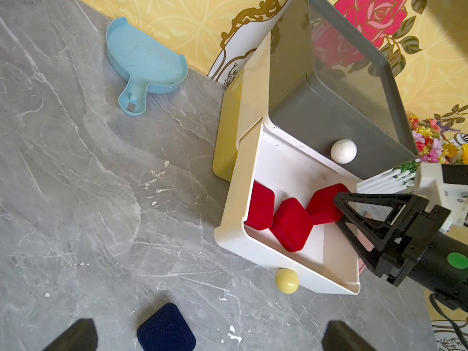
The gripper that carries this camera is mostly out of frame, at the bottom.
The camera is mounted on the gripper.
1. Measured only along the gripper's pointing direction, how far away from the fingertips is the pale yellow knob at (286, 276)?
Estimated 0.16m.
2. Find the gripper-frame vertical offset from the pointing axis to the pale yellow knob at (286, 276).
The gripper should go 0.12m down.
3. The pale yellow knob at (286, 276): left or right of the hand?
Right!
